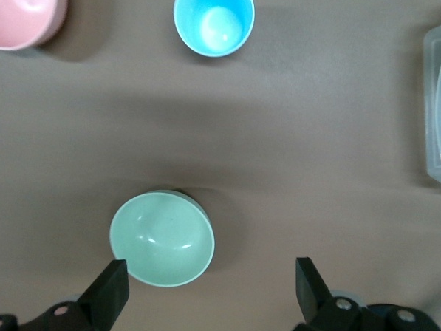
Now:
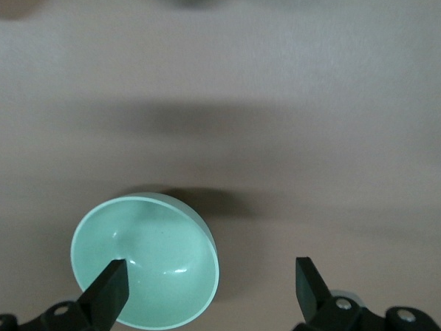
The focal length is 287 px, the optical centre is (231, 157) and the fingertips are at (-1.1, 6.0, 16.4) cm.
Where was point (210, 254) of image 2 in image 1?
[207, 235]
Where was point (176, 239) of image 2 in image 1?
[182, 224]
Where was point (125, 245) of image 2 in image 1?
[147, 228]
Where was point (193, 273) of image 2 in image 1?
[194, 248]
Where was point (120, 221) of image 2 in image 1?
[144, 210]
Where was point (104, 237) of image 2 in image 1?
[132, 222]
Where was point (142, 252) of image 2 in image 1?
[158, 233]
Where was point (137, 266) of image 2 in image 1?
[155, 243]
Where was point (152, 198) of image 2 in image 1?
[168, 193]
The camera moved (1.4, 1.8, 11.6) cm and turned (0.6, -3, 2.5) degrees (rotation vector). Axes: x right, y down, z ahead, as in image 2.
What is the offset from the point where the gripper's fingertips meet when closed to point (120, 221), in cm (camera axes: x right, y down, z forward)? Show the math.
Same point in image 1: (144, 210)
Lens distortion: small
Corrected for the turn = (144, 210) rotated by (-0.6, 3, -2.5) degrees = (162, 216)
Disparity in x = 162 - 120 = 42 px
Pixels from centre = 162 - 231 = -69 px
Depth = (focal length * move right - pixels from centre * move ahead) / disparity = (287 * 1.4 - (-69) * 11.6) / 42 = (401.8 - (-800.4)) / 42 = 1202.2 / 42 = 28.6 cm
Right of the camera = (x - centre x) * depth / focal length = (120 - 231) * 28.6 / 287 = -11.1 cm
Down from the camera = (y - centre y) * depth / focal length = (221 - 157) * 28.6 / 287 = 6.4 cm
From the fingertips = (right, down, depth) - fingertips = (-11.1, 6.4, 28.6) - (-1.1, 6.0, 16.4) = (-10.0, 0.4, 12.2) cm
Is that point where the fingertips would close? no
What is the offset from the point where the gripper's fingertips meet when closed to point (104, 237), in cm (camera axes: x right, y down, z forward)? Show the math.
Same point in image 1: (132, 222)
Lens distortion: small
Corrected for the turn = (132, 222) rotated by (-0.6, 3, -2.5) degrees = (151, 228)
Disparity in x = 151 - 104 = 47 px
Pixels from centre = 151 - 231 = -80 px
Depth = (focal length * move right - pixels from centre * move ahead) / disparity = (287 * 1.4 - (-80) * 11.6) / 47 = (401.8 - (-928)) / 47 = 1329.8 / 47 = 28.3 cm
Right of the camera = (x - centre x) * depth / focal length = (104 - 231) * 28.3 / 287 = -12.5 cm
Down from the camera = (y - centre y) * depth / focal length = (237 - 157) * 28.3 / 287 = 7.9 cm
From the fingertips = (right, down, depth) - fingertips = (-12.5, 7.9, 28.3) - (-1.1, 6.0, 16.4) = (-11.4, 1.9, 11.9) cm
Is that point where the fingertips would close? no
